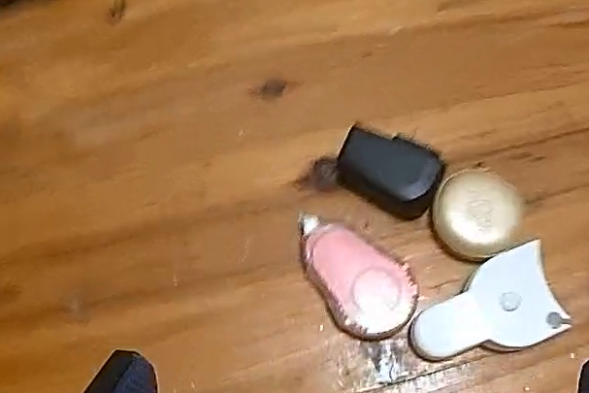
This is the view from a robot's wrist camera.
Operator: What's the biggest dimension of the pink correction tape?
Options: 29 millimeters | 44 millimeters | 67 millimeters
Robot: 67 millimeters
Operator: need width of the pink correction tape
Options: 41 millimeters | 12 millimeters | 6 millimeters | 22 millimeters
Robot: 41 millimeters
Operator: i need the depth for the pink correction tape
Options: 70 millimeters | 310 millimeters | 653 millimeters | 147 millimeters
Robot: 310 millimeters
